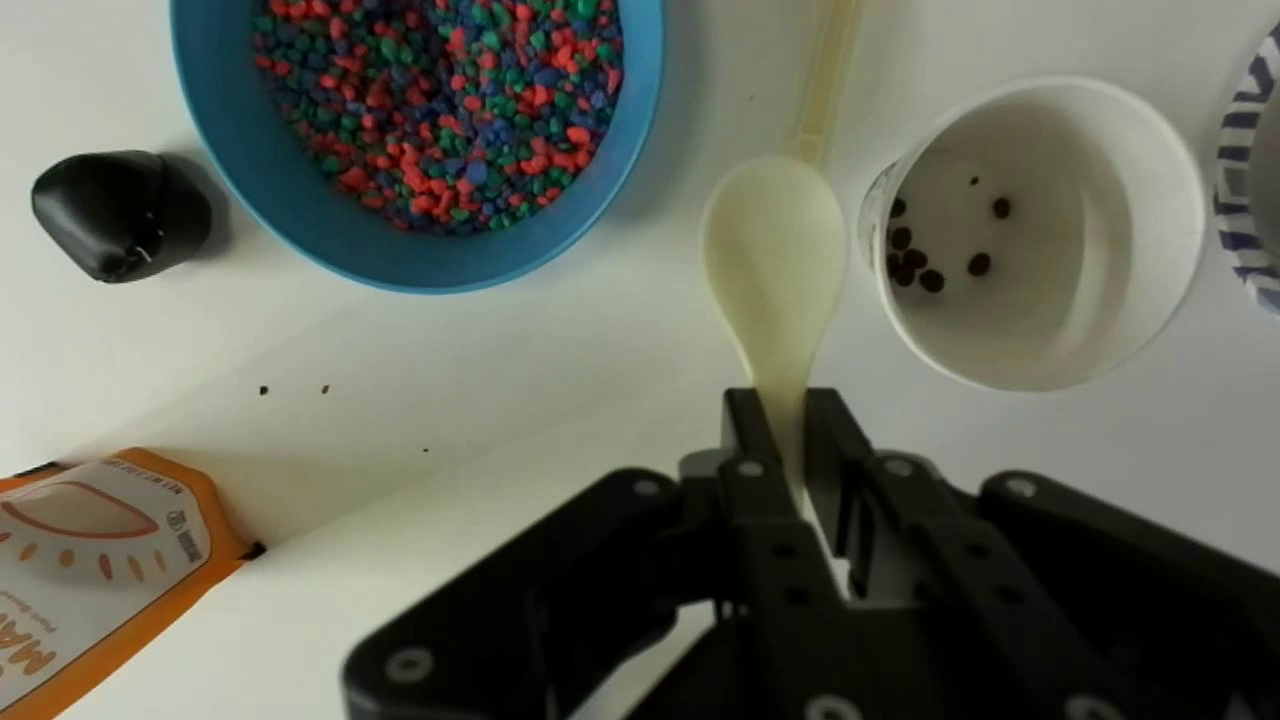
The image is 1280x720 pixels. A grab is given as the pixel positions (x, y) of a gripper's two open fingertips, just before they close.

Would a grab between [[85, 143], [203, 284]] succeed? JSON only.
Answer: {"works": true}

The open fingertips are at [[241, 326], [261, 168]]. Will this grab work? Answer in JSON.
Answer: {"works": false, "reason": "misses"}

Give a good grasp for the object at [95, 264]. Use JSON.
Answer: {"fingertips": [[128, 128], [162, 300]]}

